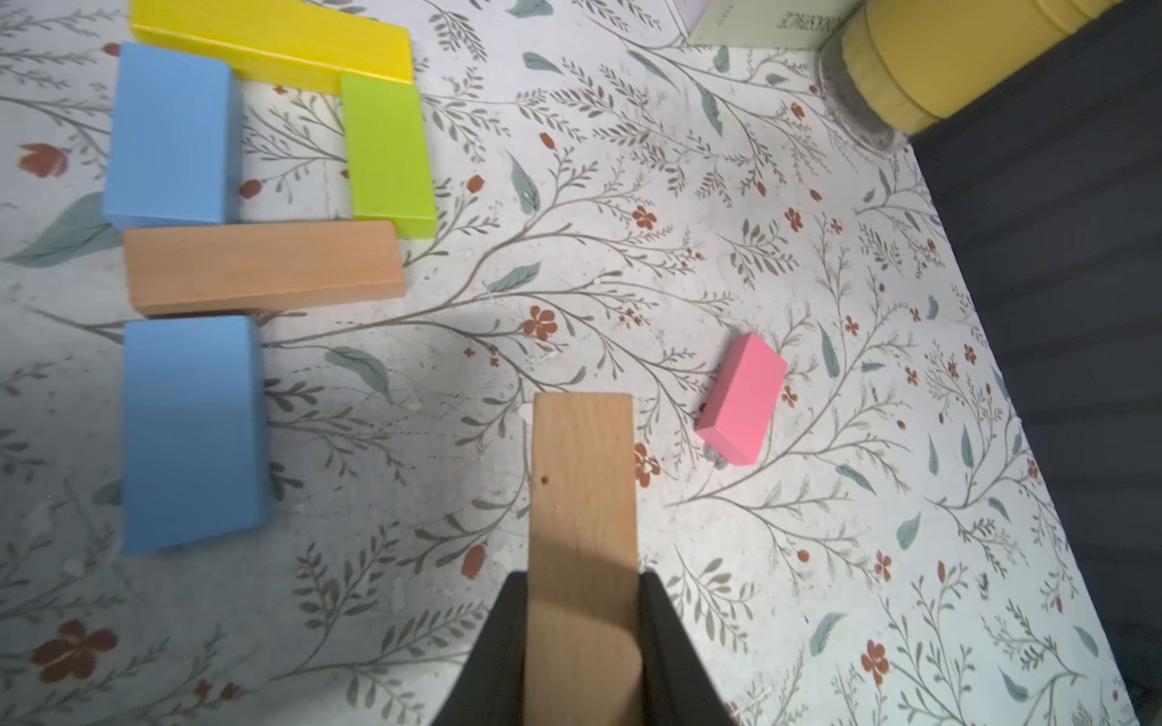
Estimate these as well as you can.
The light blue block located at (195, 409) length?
5.9 cm
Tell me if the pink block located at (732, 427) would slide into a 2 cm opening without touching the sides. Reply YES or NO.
NO
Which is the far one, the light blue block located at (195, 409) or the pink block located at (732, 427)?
The pink block
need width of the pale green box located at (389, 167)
2.9 cm
